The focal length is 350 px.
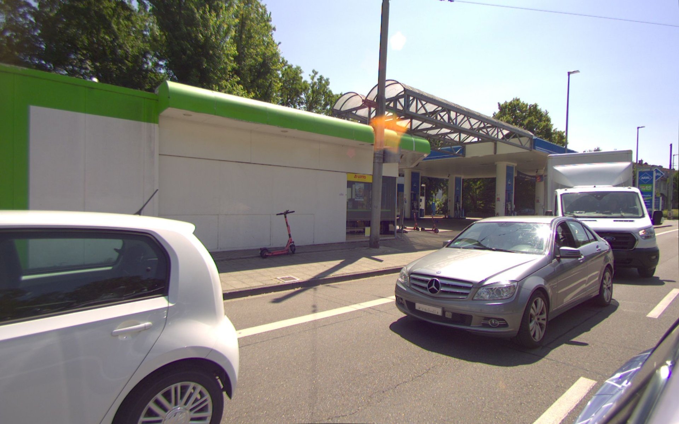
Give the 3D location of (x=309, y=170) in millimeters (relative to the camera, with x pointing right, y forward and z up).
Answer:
(-830, 11347, 1167)

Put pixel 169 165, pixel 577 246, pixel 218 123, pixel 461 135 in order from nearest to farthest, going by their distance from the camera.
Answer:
pixel 577 246, pixel 169 165, pixel 218 123, pixel 461 135

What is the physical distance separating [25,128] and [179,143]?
289 cm

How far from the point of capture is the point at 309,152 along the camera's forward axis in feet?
37.0

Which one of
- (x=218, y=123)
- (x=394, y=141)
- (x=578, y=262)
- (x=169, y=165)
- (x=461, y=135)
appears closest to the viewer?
(x=578, y=262)

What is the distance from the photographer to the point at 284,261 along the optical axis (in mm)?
8722

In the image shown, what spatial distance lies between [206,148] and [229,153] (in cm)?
63

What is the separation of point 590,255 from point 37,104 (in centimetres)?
998

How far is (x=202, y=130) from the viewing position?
9.10 meters

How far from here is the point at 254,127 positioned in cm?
986

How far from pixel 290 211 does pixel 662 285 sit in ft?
27.1

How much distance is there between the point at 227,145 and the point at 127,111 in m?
2.47

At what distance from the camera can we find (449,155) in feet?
82.7

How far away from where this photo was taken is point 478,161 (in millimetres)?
27337

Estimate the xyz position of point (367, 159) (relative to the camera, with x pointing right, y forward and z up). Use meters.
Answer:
(1.18, 12.89, 1.71)

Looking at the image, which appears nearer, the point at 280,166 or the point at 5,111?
the point at 5,111

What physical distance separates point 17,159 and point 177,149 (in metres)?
2.99

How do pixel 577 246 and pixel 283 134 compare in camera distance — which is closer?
pixel 577 246

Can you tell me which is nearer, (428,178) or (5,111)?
(5,111)

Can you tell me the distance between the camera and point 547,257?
14.1 ft

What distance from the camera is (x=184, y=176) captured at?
889 cm

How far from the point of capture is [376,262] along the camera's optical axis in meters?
9.39

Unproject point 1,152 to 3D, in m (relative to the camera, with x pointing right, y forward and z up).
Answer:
(-6.21, 6.54, 1.00)
